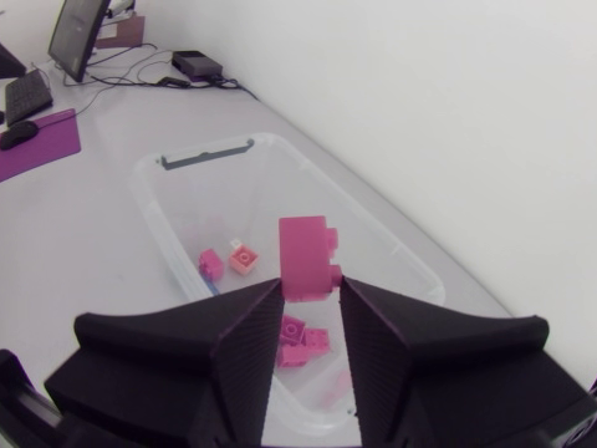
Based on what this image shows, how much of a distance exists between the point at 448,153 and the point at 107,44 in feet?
7.165

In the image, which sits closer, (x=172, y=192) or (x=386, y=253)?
(x=386, y=253)

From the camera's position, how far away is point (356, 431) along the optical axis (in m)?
0.275

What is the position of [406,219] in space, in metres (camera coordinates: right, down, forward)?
(0.245, -0.008, 0.613)

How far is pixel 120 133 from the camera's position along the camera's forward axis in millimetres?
537

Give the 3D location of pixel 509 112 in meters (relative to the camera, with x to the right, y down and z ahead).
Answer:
(0.386, -0.202, 0.384)

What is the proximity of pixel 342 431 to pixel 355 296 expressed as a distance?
0.301 metres

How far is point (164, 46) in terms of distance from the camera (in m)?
1.264

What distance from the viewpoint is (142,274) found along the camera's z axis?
0.347 metres

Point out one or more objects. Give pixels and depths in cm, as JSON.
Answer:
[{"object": "red brick", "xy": [307, 254], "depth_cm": 11.0}]

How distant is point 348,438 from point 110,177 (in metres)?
0.566

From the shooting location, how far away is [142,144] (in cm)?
53.3

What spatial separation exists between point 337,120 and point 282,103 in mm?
206

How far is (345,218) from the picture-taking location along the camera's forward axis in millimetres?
301

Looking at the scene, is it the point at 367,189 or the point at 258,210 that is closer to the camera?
the point at 258,210

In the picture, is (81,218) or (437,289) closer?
(437,289)

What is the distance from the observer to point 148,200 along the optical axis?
21.6 centimetres

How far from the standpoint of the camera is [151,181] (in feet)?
0.865
